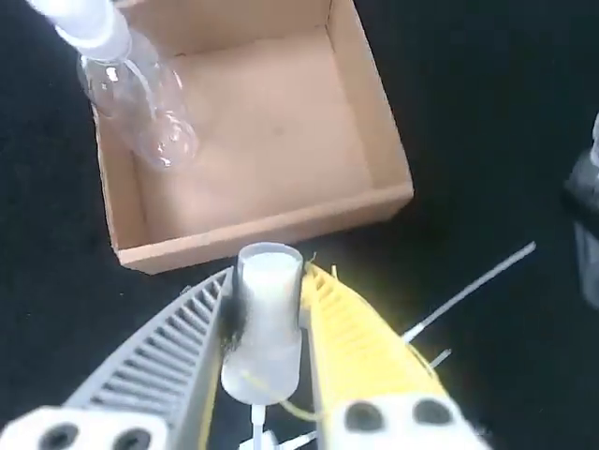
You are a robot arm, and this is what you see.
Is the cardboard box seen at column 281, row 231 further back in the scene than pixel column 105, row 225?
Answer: nope
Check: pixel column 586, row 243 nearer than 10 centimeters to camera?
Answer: nope
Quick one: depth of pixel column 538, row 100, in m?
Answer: The camera is 0.308 meters from pixel column 538, row 100.
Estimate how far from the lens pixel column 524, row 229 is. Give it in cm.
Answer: Depth: 28.1 centimeters.
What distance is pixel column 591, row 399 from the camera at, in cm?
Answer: That's 25.1 centimeters.
